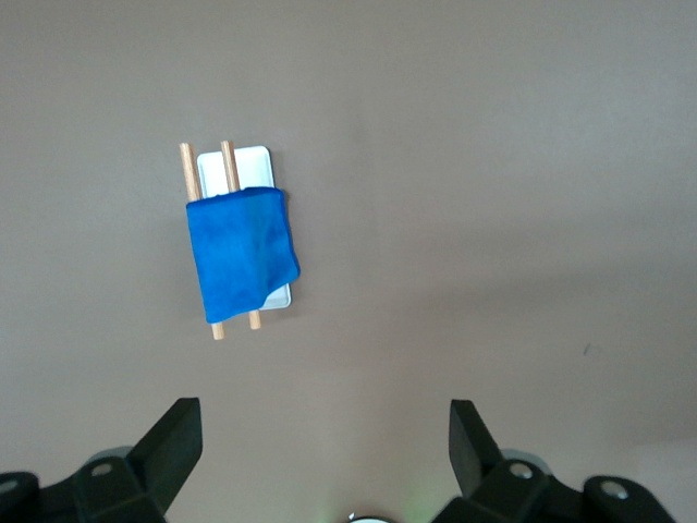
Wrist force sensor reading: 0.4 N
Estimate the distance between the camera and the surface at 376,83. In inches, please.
About 23.7 in from the camera.
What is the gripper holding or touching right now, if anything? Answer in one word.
Nothing
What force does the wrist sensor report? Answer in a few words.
0.4 N
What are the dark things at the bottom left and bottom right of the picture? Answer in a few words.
Black gripper fingers
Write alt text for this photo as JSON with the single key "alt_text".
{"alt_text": "A blue cloth draped over two wooden rods on a white base, on a plain grey surface, with black gripper fingers at the bottom edge"}
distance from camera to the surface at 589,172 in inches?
Looks like 24.1 in.
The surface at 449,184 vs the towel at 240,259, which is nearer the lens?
The towel at 240,259 sits closer.
